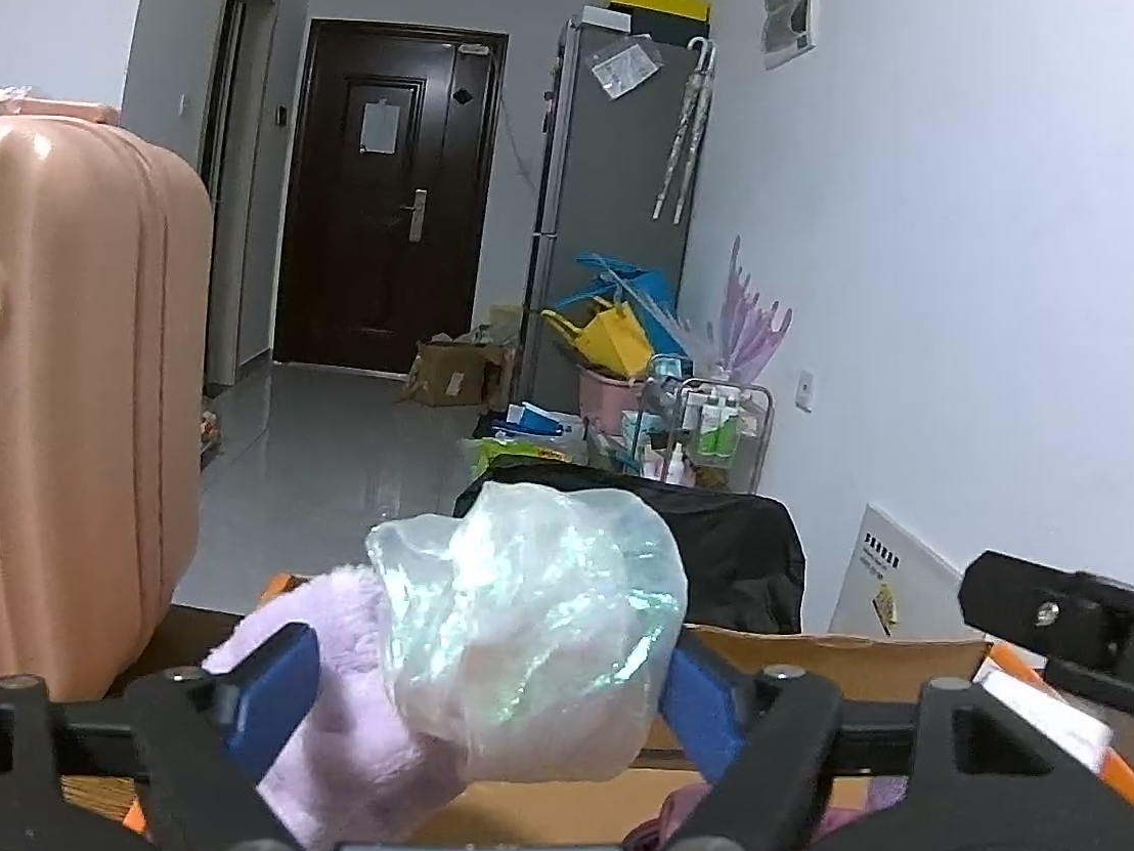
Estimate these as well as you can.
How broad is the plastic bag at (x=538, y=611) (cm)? 5.0 cm.
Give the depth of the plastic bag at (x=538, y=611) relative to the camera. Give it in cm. 13.0 cm.
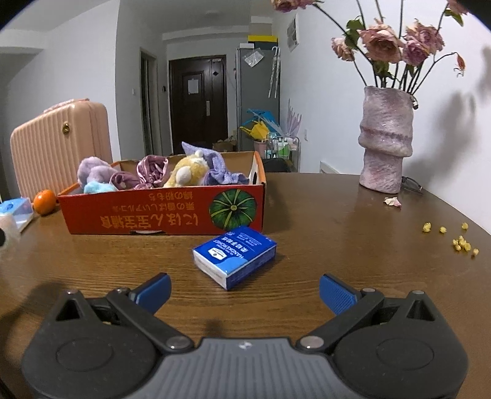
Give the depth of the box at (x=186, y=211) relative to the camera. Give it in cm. 28.2 cm.
